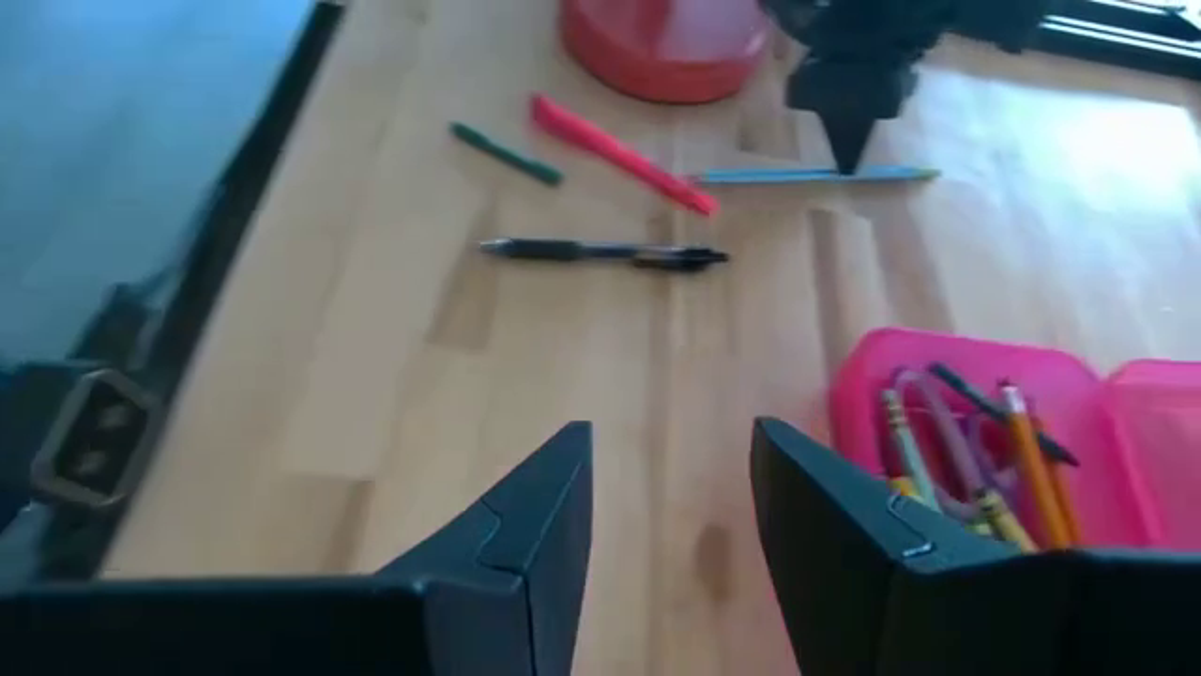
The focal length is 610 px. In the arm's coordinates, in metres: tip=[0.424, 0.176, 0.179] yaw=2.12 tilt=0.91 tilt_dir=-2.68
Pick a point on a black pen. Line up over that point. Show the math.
Black pen: at (685, 260)
Spot straight below the gripper: (589, 601)
Offset right in the image ≈ 0.049 m
Offset up in the image ≈ 0.178 m
Image right, in the arm's axes = (cos(yaw), sin(yaw)) = (cos(2.12), sin(2.12)) = (-0.522, 0.853)
Image up, in the arm's axes = (-sin(yaw), cos(yaw)) = (-0.853, -0.522)
Move = offset right * image right + offset up * image up = 0.049 * (-0.522, 0.853) + 0.178 * (-0.853, -0.522) = (-0.177, -0.051) m
Goal = tip + move = (0.424, 0.176) + (-0.177, -0.051) = (0.247, 0.125) m
Length of the move = sqrt((-0.177)^2 + (-0.051)^2) = 0.184 m
Lined up to begin with (within 0.02 m)? 0.184 >= 0.02, so no
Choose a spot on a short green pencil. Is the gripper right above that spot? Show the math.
Short green pencil: at (528, 166)
Spot straight below the gripper: (589, 601)
Offset right in the image ≈ -0.043 m
Offset up in the image ≈ 0.235 m
Image right, in the arm's axes = (cos(yaw), sin(yaw)) = (cos(2.12), sin(2.12)) = (-0.522, 0.853)
Image up, in the arm's axes = (-sin(yaw), cos(yaw)) = (-0.853, -0.522)
Move = offset right * image right + offset up * image up = -0.043 * (-0.522, 0.853) + 0.235 * (-0.853, -0.522) = (-0.178, -0.159) m
Goal = tip + move = (0.424, 0.176) + (-0.178, -0.159) = (0.246, 0.017) m
Length of the move = sqrt((-0.178)^2 + (-0.159)^2) = 0.239 m
Lined up (within 0.02 m)? 0.239 >= 0.02, so no
